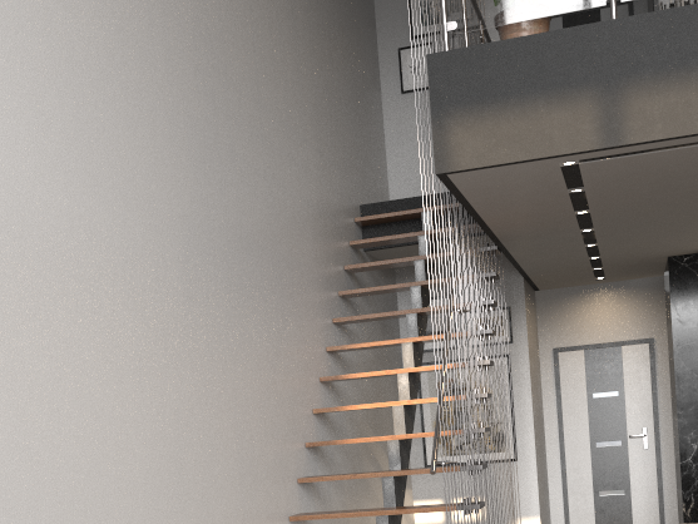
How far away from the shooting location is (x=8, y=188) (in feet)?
13.2

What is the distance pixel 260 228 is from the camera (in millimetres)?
6800

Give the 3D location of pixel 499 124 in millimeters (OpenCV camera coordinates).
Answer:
(750, -661, 5860)

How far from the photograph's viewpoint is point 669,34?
18.7 feet

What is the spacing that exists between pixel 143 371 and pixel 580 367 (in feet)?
23.5

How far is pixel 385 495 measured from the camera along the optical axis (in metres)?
6.70

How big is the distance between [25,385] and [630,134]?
326 centimetres

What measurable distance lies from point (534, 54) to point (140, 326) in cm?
242

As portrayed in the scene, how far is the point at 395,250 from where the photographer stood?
9.55m

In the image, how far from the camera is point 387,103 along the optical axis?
428 inches

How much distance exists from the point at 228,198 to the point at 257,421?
1.25 metres

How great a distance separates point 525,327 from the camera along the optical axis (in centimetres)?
1027

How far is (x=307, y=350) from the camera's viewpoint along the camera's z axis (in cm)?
746

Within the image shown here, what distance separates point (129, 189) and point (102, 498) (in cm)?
145

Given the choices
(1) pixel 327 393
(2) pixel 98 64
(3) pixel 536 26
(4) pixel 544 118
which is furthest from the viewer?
(1) pixel 327 393

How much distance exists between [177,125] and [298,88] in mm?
2437

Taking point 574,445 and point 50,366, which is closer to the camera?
point 50,366

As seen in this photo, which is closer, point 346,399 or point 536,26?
point 536,26

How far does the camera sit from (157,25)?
5662 mm

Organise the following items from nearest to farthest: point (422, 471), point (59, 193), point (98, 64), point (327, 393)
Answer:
point (59, 193), point (98, 64), point (422, 471), point (327, 393)

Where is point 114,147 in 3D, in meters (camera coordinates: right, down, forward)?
(-1.02, -0.48, 4.97)

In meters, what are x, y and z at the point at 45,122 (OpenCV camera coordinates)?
(-1.16, -0.52, 4.40)

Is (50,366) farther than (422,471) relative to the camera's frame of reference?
No
